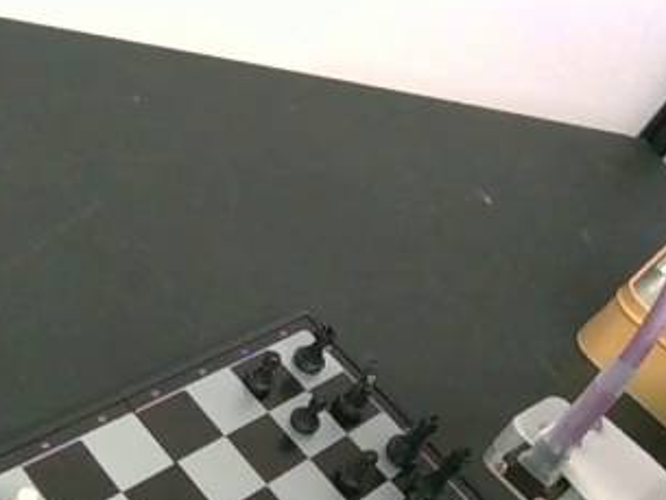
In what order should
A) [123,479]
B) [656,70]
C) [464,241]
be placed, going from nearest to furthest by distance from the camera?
[123,479], [464,241], [656,70]

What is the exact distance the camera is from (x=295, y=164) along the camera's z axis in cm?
64.6

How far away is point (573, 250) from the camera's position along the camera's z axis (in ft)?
2.408

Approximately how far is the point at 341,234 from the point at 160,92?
175 mm

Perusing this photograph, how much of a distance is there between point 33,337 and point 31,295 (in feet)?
0.098

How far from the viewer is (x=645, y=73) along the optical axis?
38.21 inches

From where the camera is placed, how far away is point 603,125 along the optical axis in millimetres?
1008

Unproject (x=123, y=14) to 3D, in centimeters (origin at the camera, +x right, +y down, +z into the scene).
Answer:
(-17.0, -18.9, 69.2)

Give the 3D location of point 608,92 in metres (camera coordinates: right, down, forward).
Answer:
(0.290, -0.165, 0.972)

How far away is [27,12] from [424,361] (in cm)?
40.7

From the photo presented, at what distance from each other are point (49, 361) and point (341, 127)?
371 mm

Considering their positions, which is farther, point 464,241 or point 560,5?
point 560,5

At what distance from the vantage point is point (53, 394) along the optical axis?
398 millimetres

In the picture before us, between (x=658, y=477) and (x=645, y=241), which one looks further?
(x=645, y=241)

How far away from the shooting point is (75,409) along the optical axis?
1.302ft

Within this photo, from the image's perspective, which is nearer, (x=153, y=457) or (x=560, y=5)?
(x=153, y=457)

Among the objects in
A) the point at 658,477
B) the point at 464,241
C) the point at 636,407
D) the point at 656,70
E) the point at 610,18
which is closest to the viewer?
the point at 658,477

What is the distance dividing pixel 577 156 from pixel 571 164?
0.95 inches

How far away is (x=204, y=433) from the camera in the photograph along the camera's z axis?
0.402 m

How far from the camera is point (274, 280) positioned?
1.754ft

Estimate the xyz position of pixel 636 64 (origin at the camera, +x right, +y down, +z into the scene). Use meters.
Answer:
(0.313, -0.191, 0.957)

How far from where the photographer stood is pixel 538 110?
3.124 feet

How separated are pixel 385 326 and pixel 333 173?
6.07 inches
